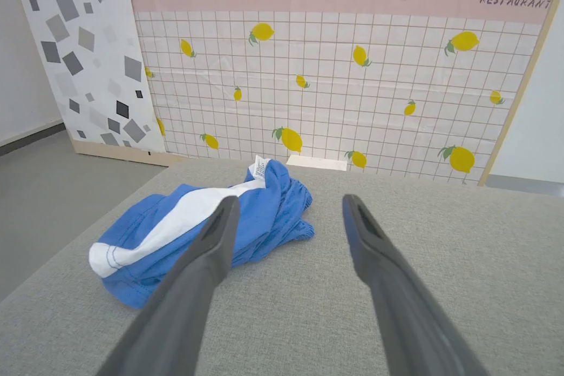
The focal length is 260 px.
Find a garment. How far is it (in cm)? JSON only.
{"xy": [136, 252], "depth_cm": 21.9}
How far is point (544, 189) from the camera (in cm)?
100.2
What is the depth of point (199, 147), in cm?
110.6
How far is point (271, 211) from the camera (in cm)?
27.7
